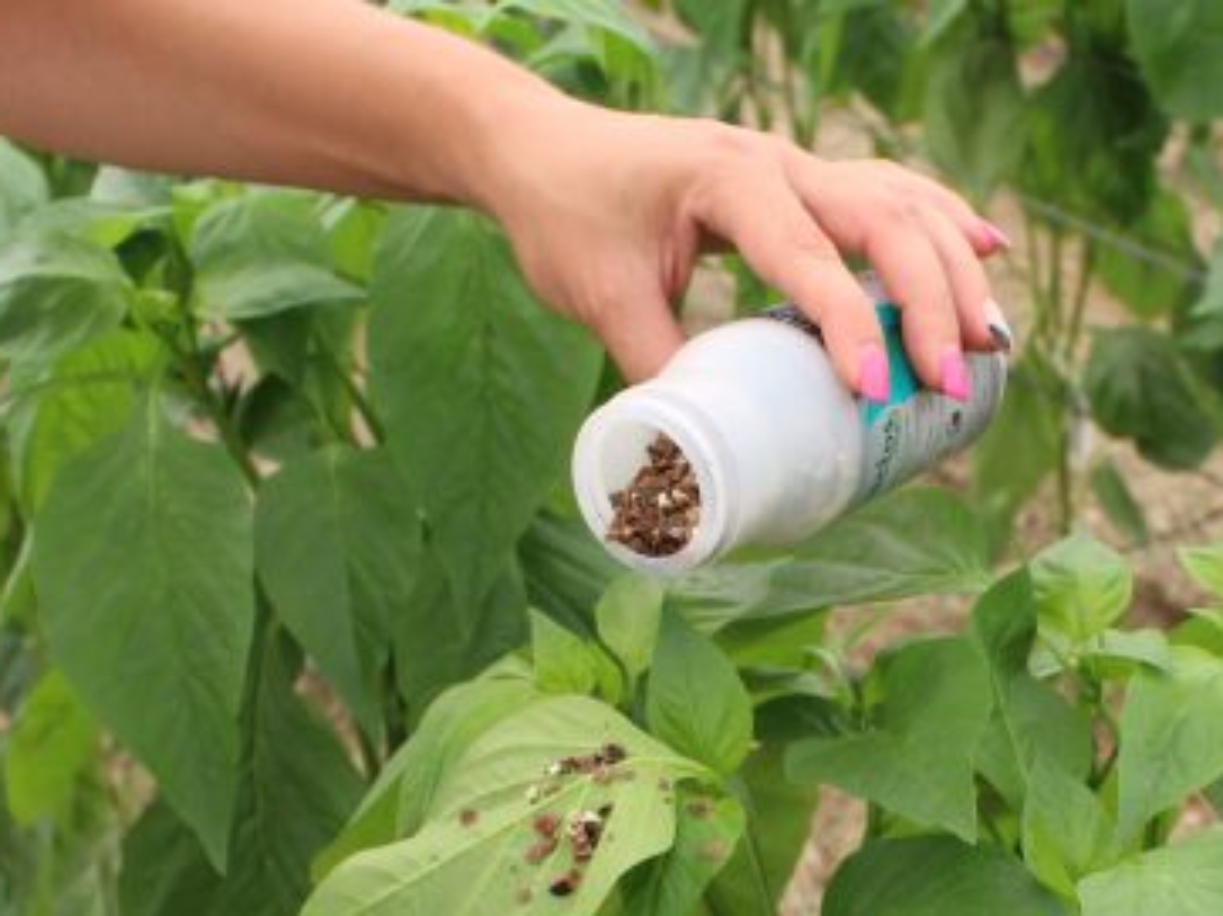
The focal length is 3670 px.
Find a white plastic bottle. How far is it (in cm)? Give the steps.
Location: (771, 434)
Edge pixels: (572, 474), (1001, 390)
Apparent size = √((1001 - 572)² + (474 - 390)²) = 437 px
Real size ≈ 12.5 cm
Distance from the camera = focal length × real size / apparent size = 3670 × 12.5 / 437 = 105.0 cm
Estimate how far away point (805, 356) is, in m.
1.066
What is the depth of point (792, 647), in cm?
122.4
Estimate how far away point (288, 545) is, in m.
1.383
